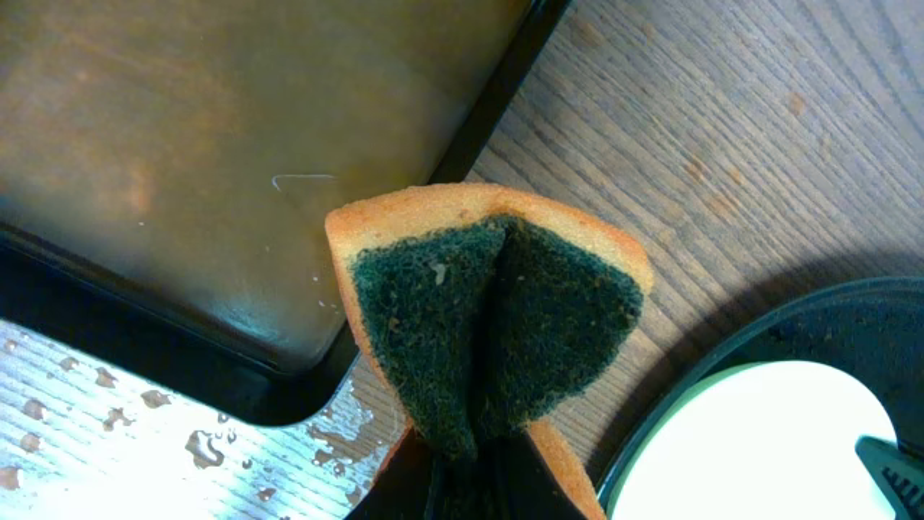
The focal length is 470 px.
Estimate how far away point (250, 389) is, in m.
0.19
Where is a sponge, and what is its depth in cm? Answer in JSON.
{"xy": [495, 283], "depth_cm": 7.6}
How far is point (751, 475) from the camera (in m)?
0.27
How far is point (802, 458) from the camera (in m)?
0.27
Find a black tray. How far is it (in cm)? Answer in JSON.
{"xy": [68, 301], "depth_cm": 17.7}
